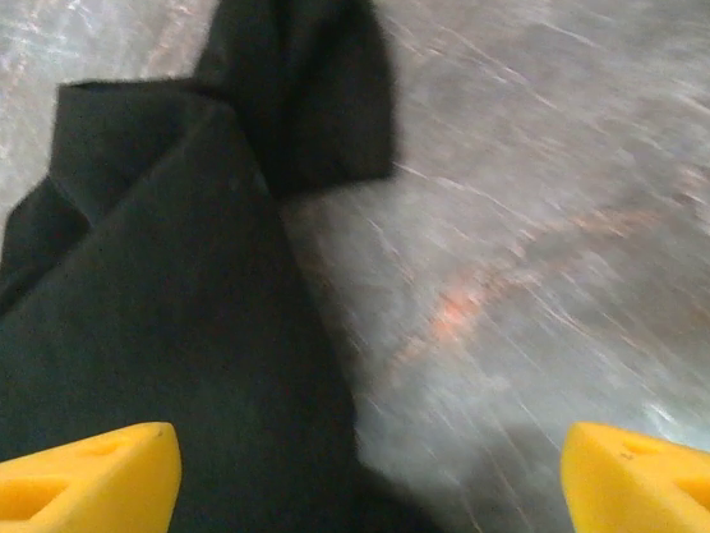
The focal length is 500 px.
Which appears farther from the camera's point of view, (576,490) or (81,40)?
(81,40)

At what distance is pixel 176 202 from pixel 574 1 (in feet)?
0.34

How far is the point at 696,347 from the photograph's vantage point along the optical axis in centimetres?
10.4

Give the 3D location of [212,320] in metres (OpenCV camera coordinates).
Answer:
(-0.038, 0.014, 0.134)

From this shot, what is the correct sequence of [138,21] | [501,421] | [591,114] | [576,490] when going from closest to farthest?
[576,490], [591,114], [501,421], [138,21]

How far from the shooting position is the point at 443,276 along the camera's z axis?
13.2 cm

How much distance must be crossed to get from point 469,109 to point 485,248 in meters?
0.04

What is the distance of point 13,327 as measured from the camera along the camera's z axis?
13.8 centimetres

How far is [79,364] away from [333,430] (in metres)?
0.07

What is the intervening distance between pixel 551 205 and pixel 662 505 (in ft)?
0.23

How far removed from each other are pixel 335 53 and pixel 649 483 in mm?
119

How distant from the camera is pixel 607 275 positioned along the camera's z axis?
0.11 m

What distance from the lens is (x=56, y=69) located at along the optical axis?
208mm

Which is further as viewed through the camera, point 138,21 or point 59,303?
point 138,21

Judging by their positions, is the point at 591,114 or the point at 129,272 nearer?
the point at 591,114

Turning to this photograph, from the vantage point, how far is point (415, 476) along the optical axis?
14.6cm

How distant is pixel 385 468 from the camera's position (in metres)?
0.15

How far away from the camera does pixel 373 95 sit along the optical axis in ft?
0.44

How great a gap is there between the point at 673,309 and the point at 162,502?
10.9 centimetres

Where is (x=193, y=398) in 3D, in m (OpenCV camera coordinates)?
(-0.043, 0.035, 0.134)

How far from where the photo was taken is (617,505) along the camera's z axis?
0.07 m

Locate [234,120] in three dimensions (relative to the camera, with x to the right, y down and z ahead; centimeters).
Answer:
(-3.2, -3.9, 13.4)

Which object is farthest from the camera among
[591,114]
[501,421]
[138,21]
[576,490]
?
[138,21]
